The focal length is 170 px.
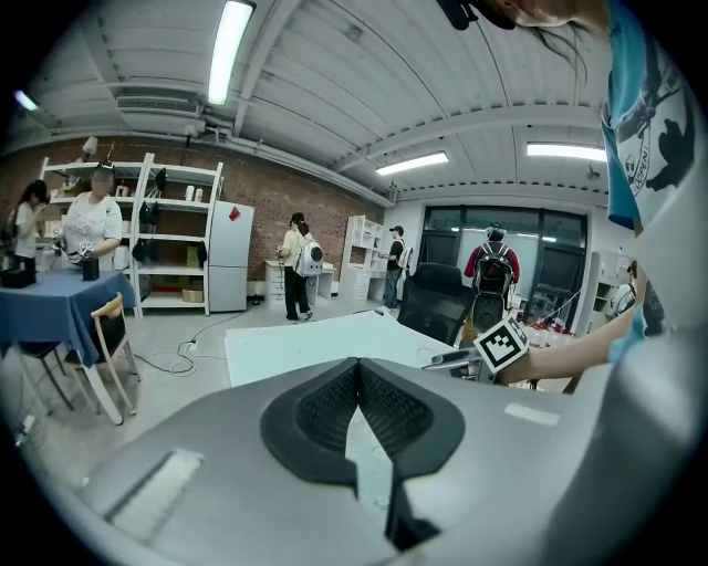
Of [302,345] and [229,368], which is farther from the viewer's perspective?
[302,345]

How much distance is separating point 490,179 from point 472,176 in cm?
35.5

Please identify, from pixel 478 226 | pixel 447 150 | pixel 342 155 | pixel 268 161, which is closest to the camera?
pixel 447 150

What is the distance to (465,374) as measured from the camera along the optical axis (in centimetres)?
24.5

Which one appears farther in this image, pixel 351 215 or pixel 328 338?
pixel 351 215

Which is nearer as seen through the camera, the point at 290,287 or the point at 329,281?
the point at 290,287

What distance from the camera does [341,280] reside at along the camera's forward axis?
3.78 m

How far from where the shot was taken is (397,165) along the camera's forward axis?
2.19 meters

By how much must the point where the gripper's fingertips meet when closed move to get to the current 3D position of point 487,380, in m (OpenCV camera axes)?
(0.212, 0.119, 0.100)

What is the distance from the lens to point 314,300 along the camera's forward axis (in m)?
2.96

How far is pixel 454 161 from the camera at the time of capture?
2209mm

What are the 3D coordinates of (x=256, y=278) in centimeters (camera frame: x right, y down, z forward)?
(-175.0, -0.1, 266.3)

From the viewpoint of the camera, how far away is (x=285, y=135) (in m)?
2.09

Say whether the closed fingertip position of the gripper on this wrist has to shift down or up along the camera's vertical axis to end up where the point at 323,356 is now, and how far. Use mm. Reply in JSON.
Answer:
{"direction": "down", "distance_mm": 182}

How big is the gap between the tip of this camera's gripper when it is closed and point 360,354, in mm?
444

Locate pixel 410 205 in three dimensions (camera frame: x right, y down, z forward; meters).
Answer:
(1.384, -1.849, 3.899)

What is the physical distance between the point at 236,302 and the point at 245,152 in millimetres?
2308

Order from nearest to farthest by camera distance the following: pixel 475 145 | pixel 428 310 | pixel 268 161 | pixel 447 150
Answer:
pixel 428 310 < pixel 475 145 < pixel 447 150 < pixel 268 161

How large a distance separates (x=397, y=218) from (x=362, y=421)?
4.45 metres

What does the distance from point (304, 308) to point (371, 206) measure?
311.3 cm

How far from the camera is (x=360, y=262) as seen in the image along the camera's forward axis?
403.6cm

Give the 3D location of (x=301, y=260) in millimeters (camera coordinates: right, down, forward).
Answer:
(-700, -229, 2070)

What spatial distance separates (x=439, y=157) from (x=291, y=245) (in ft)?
7.47

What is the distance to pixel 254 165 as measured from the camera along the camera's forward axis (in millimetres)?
2219

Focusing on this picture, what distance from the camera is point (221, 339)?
1.42 metres

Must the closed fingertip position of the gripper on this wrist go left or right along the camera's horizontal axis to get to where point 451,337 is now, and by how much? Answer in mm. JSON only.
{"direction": "right", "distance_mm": 609}

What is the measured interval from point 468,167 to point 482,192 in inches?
26.93
